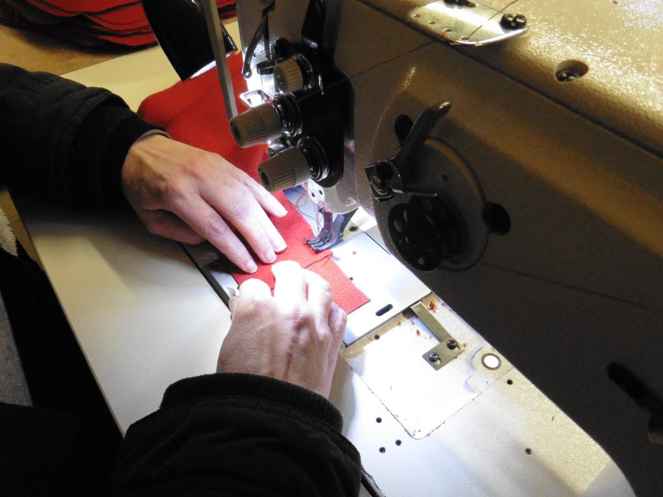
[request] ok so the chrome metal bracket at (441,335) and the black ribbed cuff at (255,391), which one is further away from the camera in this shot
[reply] The more distant is the chrome metal bracket.
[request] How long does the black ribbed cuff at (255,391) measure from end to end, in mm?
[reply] About 90 millimeters, I think.
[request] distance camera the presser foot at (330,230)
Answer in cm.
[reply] 47.4 centimeters, roughly.
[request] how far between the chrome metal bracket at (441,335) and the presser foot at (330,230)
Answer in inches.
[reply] The distance is about 4.1 inches.
